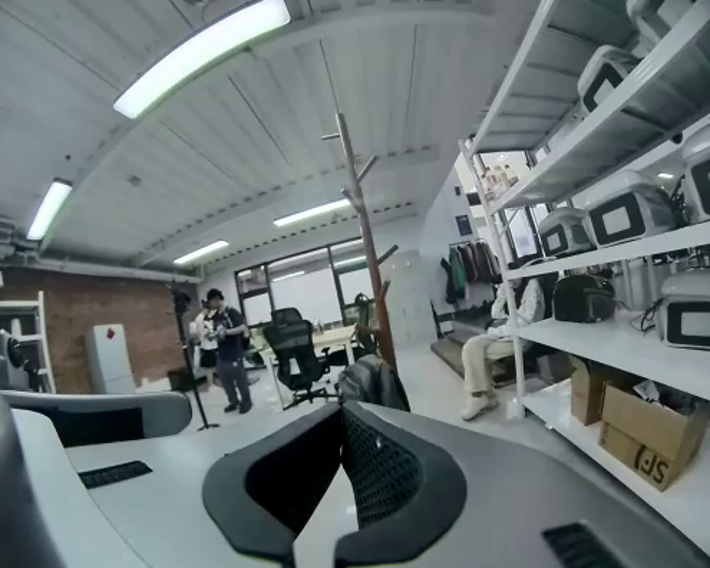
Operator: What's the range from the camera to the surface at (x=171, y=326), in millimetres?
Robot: approximately 3588 millimetres
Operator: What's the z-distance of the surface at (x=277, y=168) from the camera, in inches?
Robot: approximately 95.2 inches
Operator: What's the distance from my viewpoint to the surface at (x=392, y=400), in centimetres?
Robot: approximately 47.4 centimetres
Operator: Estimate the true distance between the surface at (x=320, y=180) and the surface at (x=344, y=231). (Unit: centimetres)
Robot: approximately 178.2 centimetres
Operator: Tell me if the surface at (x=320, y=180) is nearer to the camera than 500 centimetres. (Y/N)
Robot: Y
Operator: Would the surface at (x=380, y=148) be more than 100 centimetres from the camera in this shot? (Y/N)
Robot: Y
